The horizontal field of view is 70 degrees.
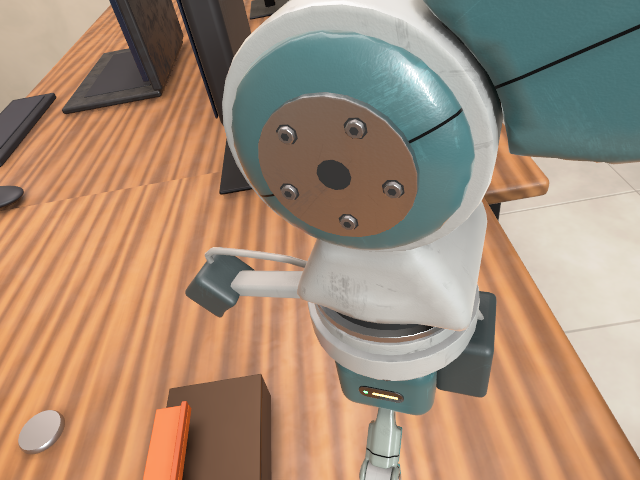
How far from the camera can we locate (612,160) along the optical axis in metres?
0.10

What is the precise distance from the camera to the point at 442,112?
95 mm

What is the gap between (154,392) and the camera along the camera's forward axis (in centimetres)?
65.3

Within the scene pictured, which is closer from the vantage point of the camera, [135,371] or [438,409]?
[438,409]

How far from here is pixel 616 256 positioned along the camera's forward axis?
5.424ft

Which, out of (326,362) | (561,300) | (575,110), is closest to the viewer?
(575,110)

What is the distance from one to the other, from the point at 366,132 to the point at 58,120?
5.276 feet

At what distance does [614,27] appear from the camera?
0.08 metres

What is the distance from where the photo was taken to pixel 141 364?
2.274 feet

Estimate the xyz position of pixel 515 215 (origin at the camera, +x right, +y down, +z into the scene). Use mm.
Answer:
(801, -100, 1889)

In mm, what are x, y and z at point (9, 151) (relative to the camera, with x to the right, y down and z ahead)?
(-870, -248, 1292)

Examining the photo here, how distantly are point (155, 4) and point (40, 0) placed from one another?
2136 mm

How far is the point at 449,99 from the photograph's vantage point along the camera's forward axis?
9.4cm

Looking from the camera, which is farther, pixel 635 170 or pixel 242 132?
pixel 635 170

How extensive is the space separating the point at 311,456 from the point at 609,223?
1.69 m

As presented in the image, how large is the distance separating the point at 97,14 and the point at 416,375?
3.65m

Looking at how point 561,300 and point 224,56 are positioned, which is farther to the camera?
point 561,300

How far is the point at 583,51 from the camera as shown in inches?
3.32

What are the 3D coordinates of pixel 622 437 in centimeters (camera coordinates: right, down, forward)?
(34.0, 22.2, 51.8)

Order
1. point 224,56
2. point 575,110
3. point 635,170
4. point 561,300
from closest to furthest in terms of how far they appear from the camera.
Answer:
point 575,110 < point 224,56 < point 561,300 < point 635,170

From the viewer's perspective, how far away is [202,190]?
40.10 inches

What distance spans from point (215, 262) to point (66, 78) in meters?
1.85

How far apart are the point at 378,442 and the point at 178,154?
106.6 cm
